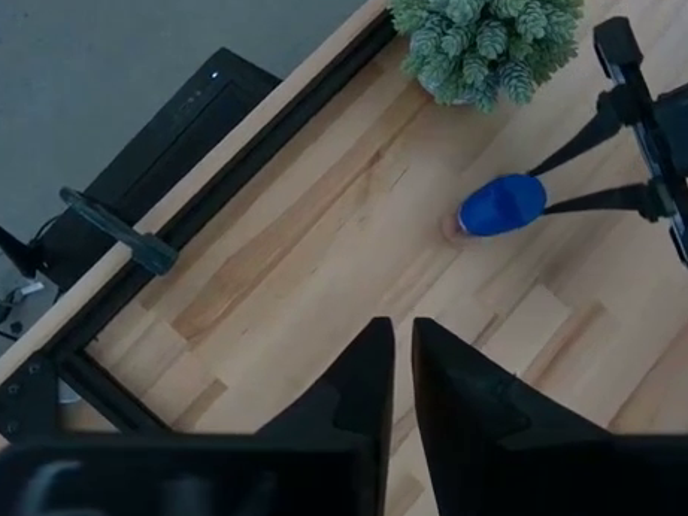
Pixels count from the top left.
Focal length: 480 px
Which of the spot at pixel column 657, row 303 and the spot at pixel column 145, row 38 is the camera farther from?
Measured from the camera, the farther of the spot at pixel column 657, row 303 and the spot at pixel column 145, row 38 is the spot at pixel column 145, row 38.
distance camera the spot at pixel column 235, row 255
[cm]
The estimated depth of the spot at pixel column 235, row 255 from the camera is 41.9 cm.
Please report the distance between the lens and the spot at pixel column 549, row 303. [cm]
In camera coordinates, the spot at pixel column 549, row 303 has a depth of 43.8 cm.
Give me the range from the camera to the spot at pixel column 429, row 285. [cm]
The spot at pixel column 429, row 285 has a depth from the camera of 43.0 cm.
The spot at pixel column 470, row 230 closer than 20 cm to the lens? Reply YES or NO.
NO
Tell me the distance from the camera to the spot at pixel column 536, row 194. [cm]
By my estimate, the spot at pixel column 536, row 194 is 34.9 cm from the camera.
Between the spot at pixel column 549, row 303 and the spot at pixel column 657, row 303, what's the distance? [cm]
The 3D distance between the spot at pixel column 549, row 303 and the spot at pixel column 657, row 303 comes to 11.0 cm.
